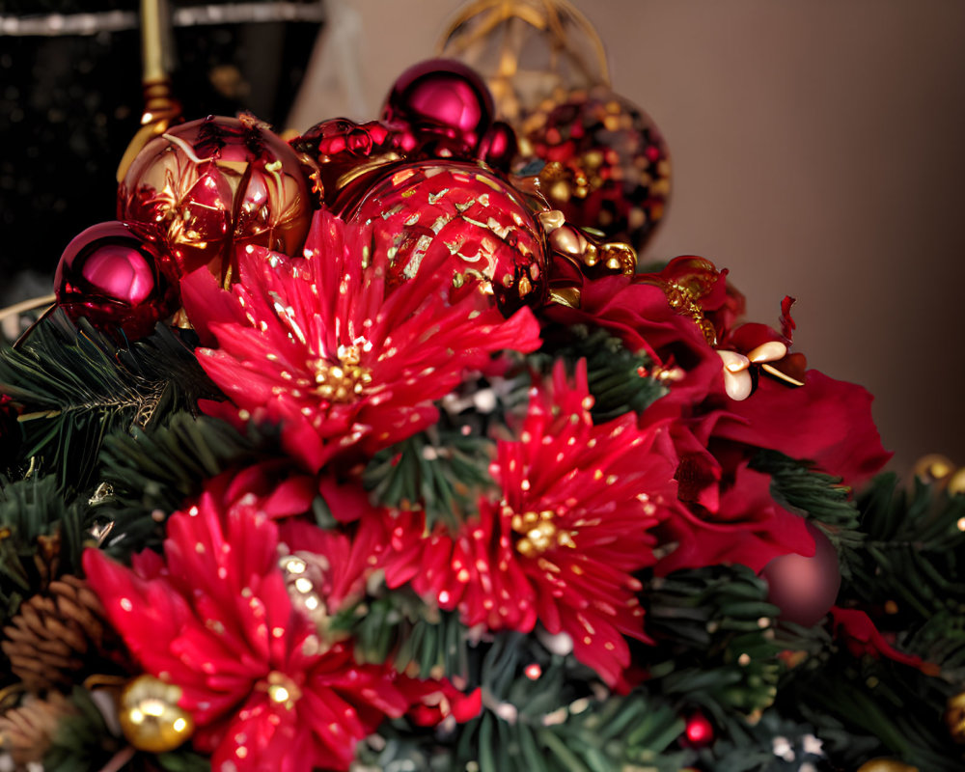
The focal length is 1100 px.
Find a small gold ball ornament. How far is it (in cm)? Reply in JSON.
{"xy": [153, 715], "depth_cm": 37.6}
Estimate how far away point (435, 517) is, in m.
0.40
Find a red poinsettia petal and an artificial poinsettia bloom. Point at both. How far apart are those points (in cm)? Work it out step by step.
Red poinsettia petal: pixel (813, 426), depth ~ 50.8 cm
Artificial poinsettia bloom: pixel (344, 340), depth ~ 43.7 cm
Gap in the image plane ~ 21.1 cm
Depth gap = 50.8 - 43.7 = 7.1 cm
Straight-line distance = sqrt(gap in the image plane**2 + depth gap**2) = sqrt(21.1**2 + 7.1**2) = 22.3 cm
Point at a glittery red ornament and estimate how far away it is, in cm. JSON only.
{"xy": [456, 229], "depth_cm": 47.9}
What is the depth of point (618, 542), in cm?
43.2
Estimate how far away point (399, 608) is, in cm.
39.4
